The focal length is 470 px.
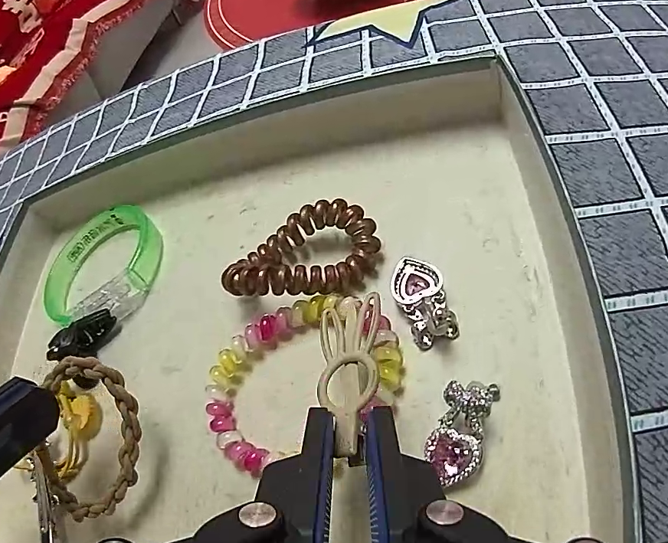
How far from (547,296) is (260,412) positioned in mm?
110

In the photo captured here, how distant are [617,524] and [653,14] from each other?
1.003 ft

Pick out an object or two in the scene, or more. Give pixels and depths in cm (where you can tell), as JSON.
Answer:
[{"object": "beaded bracelet", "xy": [229, 383]}, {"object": "cream rabbit clip", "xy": [349, 348], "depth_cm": 14.8}]

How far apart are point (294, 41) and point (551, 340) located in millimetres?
277

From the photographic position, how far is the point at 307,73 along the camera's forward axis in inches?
11.15

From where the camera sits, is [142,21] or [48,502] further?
[142,21]

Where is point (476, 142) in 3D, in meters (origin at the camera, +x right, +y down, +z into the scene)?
(0.065, -0.060, 0.203)

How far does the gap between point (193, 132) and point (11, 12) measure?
6.831 feet

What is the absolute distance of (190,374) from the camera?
0.18 m

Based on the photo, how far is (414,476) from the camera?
0.293 ft

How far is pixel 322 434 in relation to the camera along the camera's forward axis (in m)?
0.10

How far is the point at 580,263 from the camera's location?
4.97 inches

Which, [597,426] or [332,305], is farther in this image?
[332,305]

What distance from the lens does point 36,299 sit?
0.831 ft

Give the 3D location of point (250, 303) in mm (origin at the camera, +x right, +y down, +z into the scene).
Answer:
(-34, 13, 190)

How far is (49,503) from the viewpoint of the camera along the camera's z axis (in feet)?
0.52

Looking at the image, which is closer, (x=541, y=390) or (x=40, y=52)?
(x=541, y=390)

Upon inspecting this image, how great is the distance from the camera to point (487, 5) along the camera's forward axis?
0.886 ft
